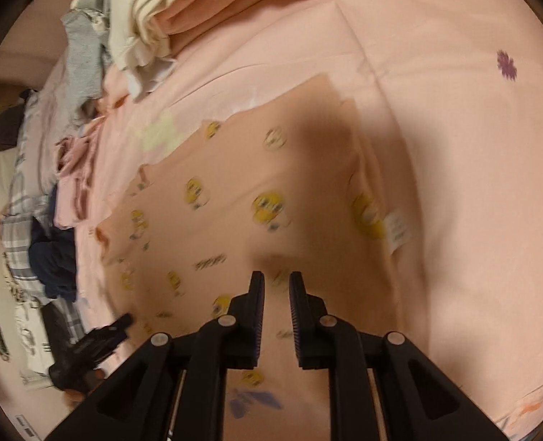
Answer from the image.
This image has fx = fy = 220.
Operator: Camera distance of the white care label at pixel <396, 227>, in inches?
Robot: About 4.7 in from the camera.
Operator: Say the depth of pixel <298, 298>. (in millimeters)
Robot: Looks like 92 mm.
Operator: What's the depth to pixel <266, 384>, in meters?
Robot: The depth is 0.163 m.
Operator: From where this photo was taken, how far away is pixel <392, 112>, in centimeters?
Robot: 11.1 cm, roughly.
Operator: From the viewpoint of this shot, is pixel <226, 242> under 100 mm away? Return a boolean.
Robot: False
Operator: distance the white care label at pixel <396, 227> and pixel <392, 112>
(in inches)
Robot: About 2.8 in.
